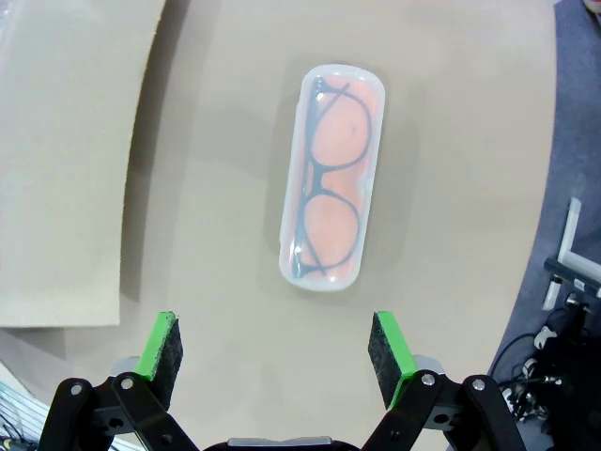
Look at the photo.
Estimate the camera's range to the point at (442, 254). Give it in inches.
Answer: 10.6 in or so.
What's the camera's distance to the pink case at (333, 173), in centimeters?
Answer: 25.8 cm from the camera.
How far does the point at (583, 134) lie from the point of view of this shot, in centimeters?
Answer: Roughly 103.3 cm from the viewpoint.
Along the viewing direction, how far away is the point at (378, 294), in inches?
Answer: It's about 10.9 in away.
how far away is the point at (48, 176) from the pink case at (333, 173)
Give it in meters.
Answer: About 0.219 m.
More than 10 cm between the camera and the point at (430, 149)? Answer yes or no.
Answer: Yes
